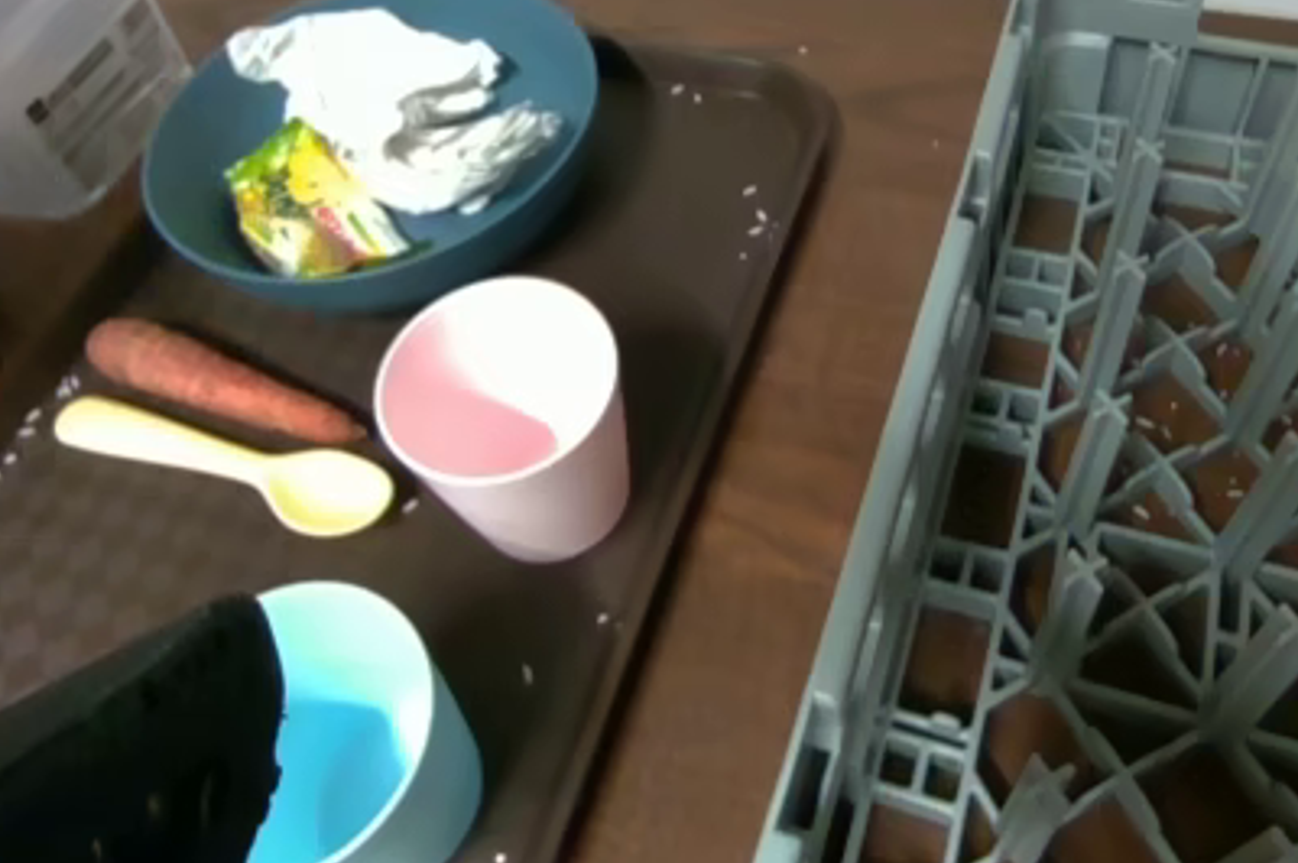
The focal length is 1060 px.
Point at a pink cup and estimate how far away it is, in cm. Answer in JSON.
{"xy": [498, 374], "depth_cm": 36.6}
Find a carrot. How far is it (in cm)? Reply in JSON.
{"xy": [157, 361], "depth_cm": 41.8}
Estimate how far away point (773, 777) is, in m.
0.33
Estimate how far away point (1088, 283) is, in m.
0.43
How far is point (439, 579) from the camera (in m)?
0.38
